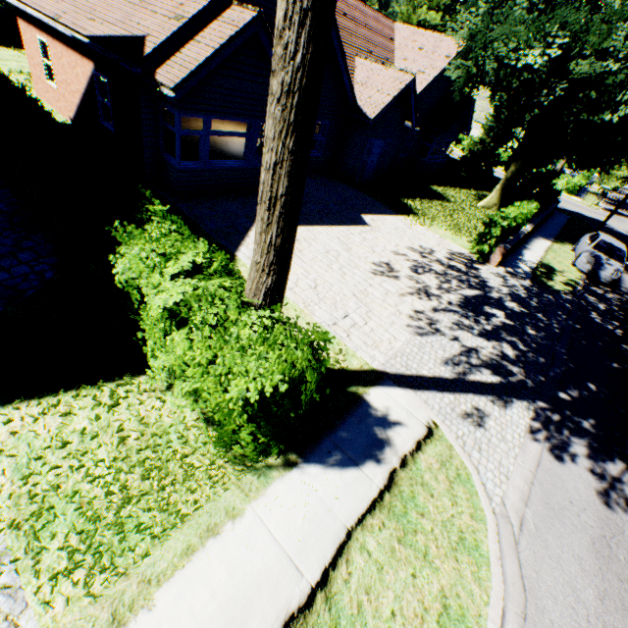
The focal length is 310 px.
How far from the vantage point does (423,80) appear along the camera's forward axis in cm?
1914

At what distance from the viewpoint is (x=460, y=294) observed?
10.9 meters

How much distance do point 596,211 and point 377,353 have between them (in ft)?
136

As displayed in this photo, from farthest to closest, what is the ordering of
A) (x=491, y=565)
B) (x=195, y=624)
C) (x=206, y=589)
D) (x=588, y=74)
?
(x=588, y=74) > (x=491, y=565) > (x=206, y=589) > (x=195, y=624)

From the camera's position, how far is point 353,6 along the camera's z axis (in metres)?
18.0

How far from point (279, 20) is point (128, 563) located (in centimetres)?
579

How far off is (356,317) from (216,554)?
5820mm

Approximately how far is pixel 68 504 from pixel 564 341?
13011mm

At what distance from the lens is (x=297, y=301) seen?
817cm

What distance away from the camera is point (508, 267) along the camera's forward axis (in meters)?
13.9

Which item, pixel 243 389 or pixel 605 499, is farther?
pixel 605 499

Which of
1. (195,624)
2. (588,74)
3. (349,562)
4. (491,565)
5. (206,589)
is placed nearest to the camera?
(195,624)

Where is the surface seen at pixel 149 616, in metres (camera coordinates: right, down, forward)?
(-1.73, 3.18, 3.30)

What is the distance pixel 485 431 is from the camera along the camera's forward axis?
6.49 metres

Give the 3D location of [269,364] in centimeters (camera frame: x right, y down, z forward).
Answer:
(-50, 57, 353)

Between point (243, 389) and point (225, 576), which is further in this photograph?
point (225, 576)

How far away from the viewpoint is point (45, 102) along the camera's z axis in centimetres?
1437

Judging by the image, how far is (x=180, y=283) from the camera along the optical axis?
161 inches

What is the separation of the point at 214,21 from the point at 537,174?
27.4 meters

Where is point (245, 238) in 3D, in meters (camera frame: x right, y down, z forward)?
(-2.15, -2.36, 9.89)

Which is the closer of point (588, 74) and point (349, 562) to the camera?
point (349, 562)

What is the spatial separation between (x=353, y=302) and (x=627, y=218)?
4671 centimetres

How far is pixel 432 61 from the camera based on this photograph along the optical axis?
19.6 meters
